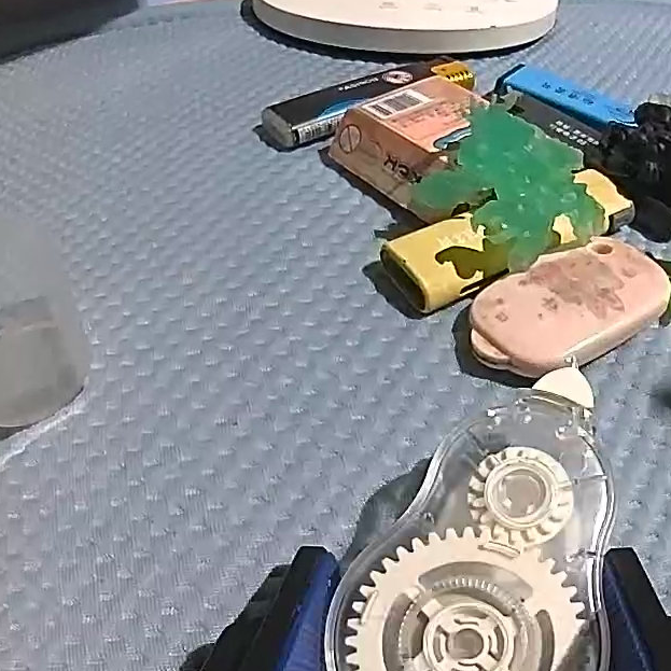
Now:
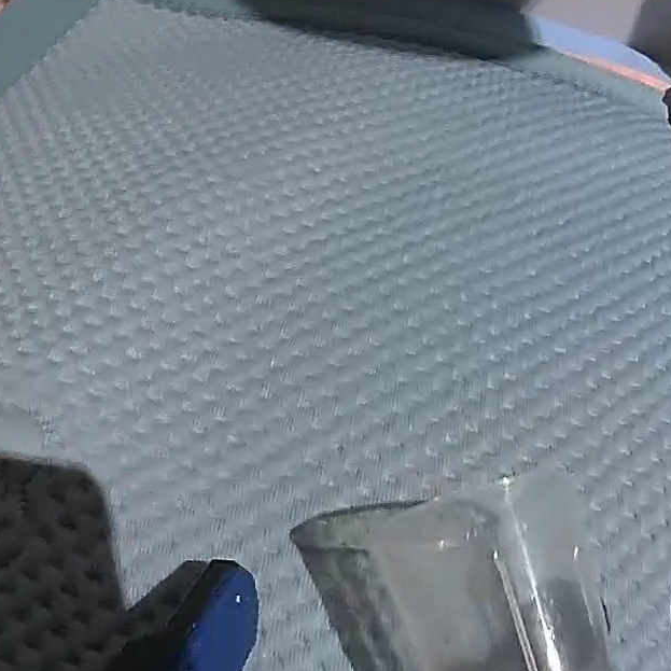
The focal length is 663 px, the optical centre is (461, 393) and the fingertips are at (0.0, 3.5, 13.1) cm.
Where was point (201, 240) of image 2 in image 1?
out of view
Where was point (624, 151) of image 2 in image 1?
[188, 47]
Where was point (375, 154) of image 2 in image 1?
out of view
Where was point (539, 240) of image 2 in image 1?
[104, 131]
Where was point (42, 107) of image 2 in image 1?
out of view
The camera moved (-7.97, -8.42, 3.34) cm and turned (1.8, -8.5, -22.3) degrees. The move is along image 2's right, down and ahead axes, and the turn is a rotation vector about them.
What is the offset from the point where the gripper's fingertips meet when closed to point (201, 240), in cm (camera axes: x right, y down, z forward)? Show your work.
In image 1: out of view, so can't triangulate
Estimated depth ≈ 16.2 cm
Right of the camera ≈ -6.8 cm
Down from the camera ≈ -4.0 cm
Offset = (right, down, depth) - fingertips = (-6.8, -4.0, 16.2) - (0.0, 3.5, 13.1) = (-6.8, -7.5, 3.1) cm
Is that point where the fingertips would close? no
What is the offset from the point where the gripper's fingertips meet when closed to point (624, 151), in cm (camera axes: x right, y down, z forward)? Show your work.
In image 1: (188, 47)
Lens distortion: too large to triangulate
Estimated depth ≈ 23.3 cm
Right of the camera ≈ 6.1 cm
Down from the camera ≈ -9.1 cm
Offset = (right, down, depth) - fingertips = (6.1, -9.1, 23.3) - (0.0, 3.5, 13.1) = (6.1, -12.6, 10.2) cm
Is that point where the fingertips would close? no
